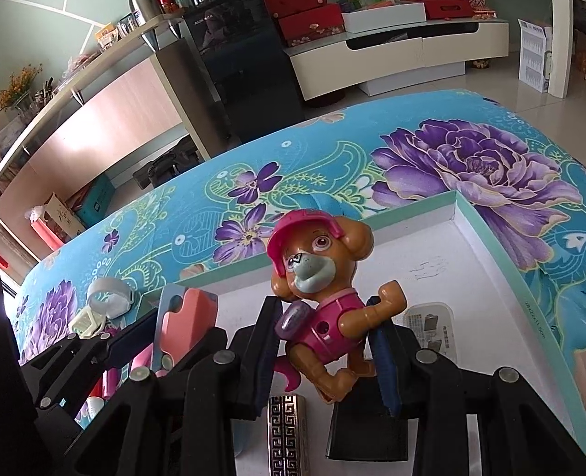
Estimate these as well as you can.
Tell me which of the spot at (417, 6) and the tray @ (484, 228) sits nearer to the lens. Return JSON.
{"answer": "tray @ (484, 228)"}
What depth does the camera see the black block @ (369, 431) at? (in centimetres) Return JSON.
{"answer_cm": 11.3}
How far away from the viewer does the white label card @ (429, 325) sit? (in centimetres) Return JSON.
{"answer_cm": 12.5}
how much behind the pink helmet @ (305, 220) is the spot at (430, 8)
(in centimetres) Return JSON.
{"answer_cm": 83.7}
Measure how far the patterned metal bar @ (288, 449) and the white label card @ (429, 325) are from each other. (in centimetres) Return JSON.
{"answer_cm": 10.7}
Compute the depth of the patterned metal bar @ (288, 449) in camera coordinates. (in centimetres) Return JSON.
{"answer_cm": 13.0}
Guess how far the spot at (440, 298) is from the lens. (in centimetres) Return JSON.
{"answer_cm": 17.0}
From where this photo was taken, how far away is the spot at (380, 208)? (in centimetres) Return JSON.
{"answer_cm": 24.0}
